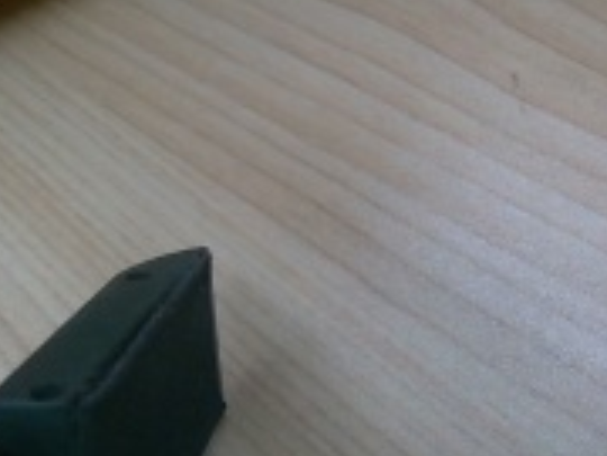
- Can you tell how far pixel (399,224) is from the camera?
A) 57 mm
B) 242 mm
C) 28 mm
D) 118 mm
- D
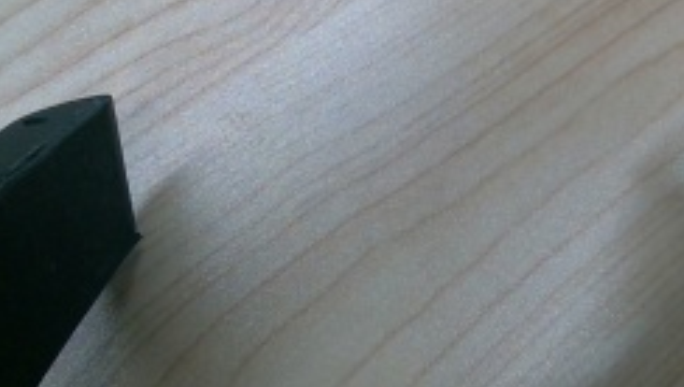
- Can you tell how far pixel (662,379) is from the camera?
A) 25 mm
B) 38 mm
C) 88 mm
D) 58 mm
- C
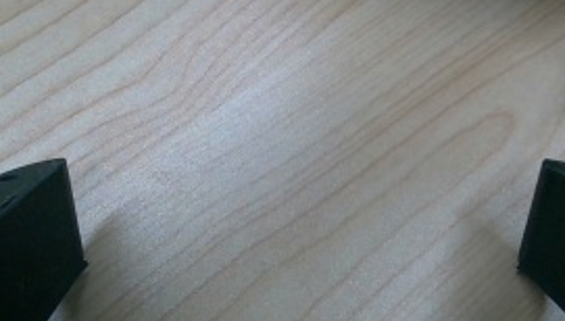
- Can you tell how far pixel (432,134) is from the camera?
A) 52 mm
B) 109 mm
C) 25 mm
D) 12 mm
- B
